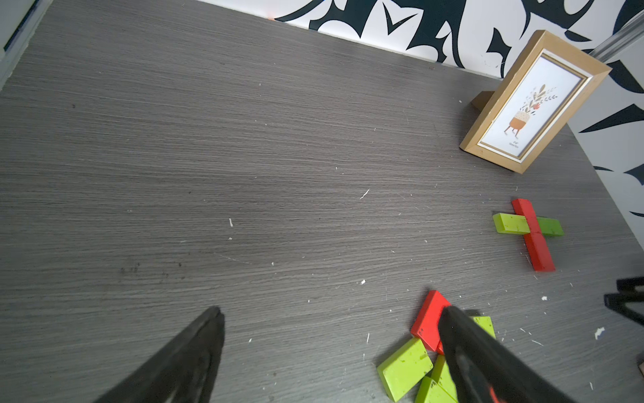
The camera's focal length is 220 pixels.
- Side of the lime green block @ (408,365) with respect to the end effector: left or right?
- right
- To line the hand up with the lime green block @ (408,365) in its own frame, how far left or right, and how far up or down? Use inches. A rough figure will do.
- Move the gripper 3 inches right and 7 inches down.
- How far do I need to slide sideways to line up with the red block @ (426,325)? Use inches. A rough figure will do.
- About 5 inches right.
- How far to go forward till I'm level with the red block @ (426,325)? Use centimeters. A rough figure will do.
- Roughly 11 centimeters ahead of the tips.
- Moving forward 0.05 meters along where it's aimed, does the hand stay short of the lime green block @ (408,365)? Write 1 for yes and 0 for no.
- 1
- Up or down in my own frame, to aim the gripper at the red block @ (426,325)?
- For pointing at the red block @ (426,325), the required vertical shift in the gripper's own frame is down.
